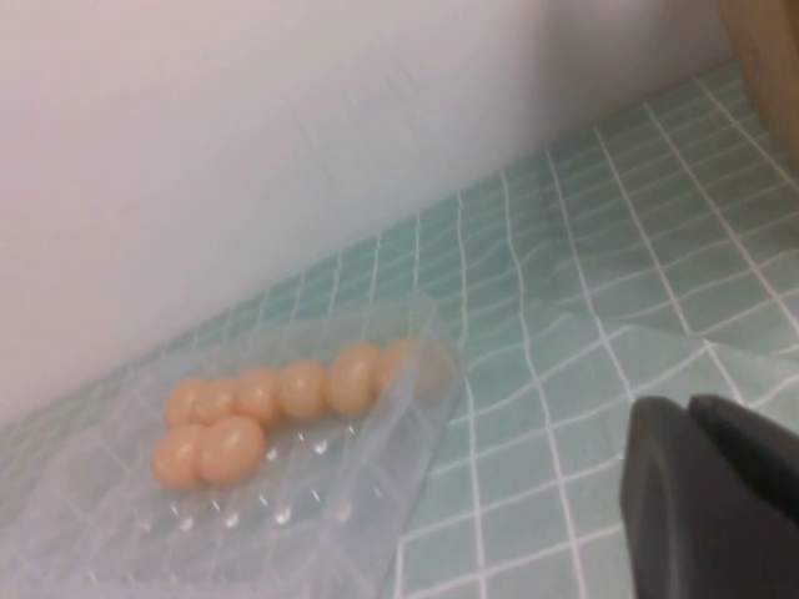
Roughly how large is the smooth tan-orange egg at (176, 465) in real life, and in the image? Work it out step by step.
Physical span: about 4.5 cm
Endpoints: (174, 488), (181, 426)
Span in pixels = sqrt((181 - 174)^2 + (488 - 426)^2) = 62 px
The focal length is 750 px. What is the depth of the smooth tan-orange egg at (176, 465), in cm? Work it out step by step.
Distance = focal length * physical span / span in pixels = 750 * 4.5 / 62 = 54.4 cm
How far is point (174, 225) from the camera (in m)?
0.802
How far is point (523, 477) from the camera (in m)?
0.397
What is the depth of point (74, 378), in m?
0.919
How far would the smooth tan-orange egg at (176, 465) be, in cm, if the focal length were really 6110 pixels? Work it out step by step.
Distance = focal length * physical span / span in pixels = 6110 * 4.5 / 62 = 443.5 cm
